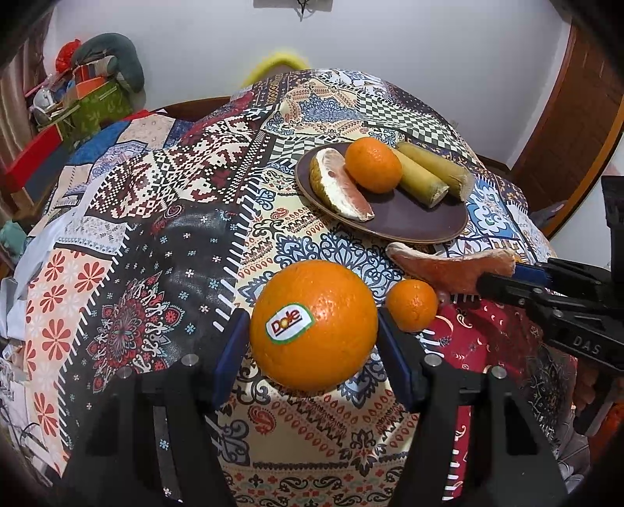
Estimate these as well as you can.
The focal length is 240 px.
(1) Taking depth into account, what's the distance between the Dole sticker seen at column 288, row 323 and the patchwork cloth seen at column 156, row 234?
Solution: 15.3 cm
